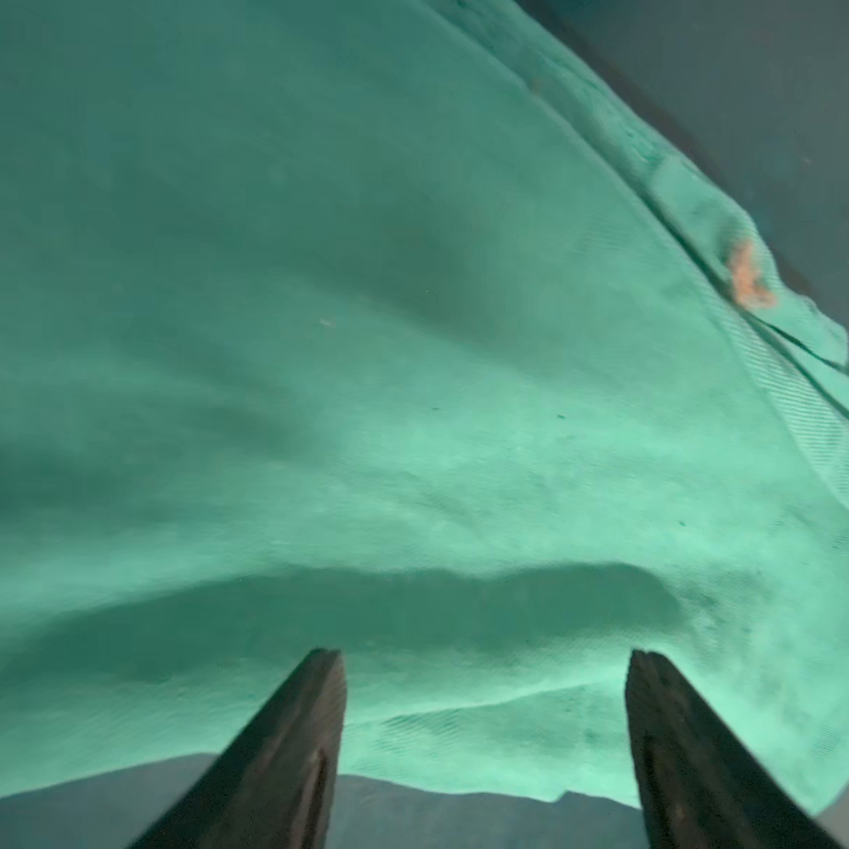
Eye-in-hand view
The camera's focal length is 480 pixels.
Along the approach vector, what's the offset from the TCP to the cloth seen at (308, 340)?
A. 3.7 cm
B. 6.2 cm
B
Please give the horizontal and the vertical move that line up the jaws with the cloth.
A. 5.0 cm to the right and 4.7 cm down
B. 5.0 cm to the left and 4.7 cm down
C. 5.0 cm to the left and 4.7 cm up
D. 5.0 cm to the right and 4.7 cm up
C
